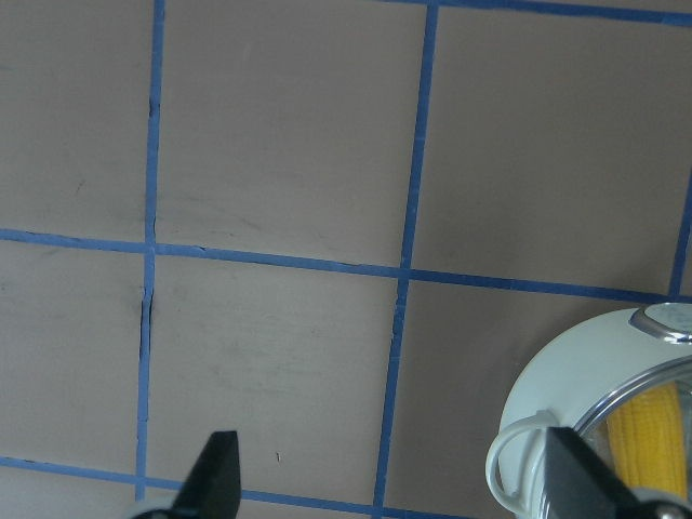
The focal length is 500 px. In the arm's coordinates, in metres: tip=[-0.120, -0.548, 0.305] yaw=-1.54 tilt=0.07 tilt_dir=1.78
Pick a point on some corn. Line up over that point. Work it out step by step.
Corn: pixel (644, 427)
Where the gripper would land: (386, 284)
Error right in the picture ≈ 0.190 m
Error up in the picture ≈ -0.092 m
Picture right, in the arm's axes = (cos(yaw), sin(yaw)) = (cos(-1.54), sin(-1.54)) = (0.031, -1.000)
Picture up, in the arm's axes = (-sin(yaw), cos(yaw)) = (1.000, 0.031)
Move = error right × picture right + error up × picture up = 0.190 × (0.031, -1.000) + (-0.092) × (1.000, 0.031) = (-0.086, -0.193) m
New position = tip + move = (-0.120, -0.548) + (-0.086, -0.193) = (-0.206, -0.741) m
Length of the move = √((-0.086)² + (-0.193)²) = 0.211 m
Lined up before moving (within 0.02 m)? 0.211 ≥ 0.02, so no
